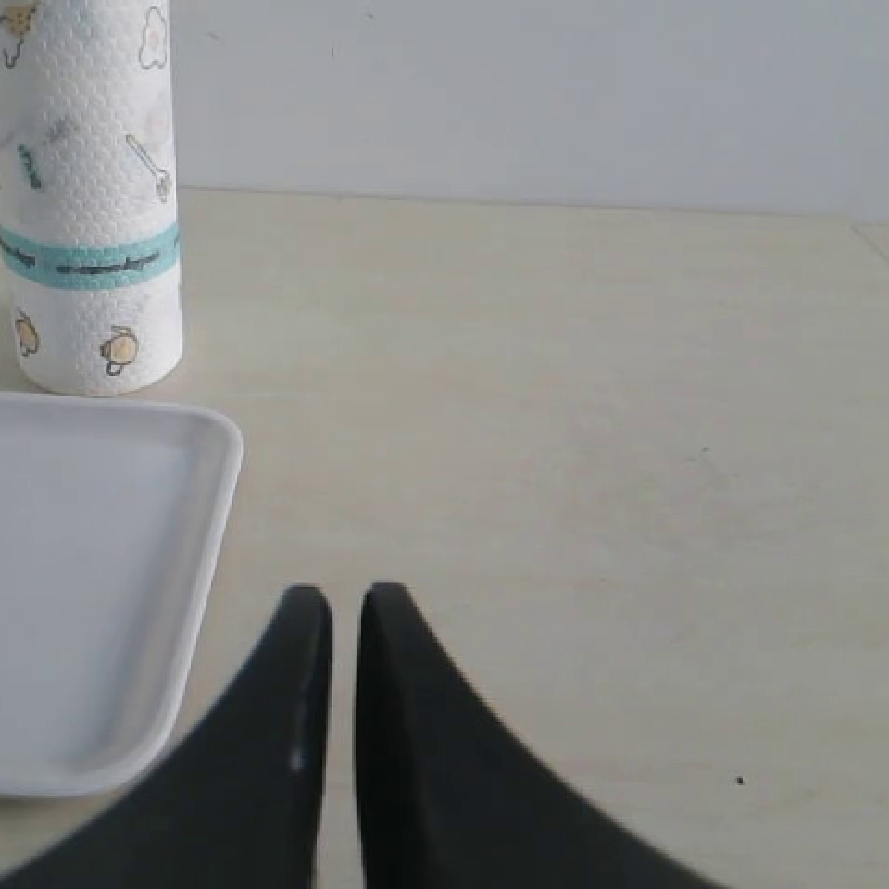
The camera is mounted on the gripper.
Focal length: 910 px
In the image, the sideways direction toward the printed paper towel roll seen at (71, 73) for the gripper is left.
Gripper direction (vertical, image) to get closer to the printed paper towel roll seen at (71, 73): up.
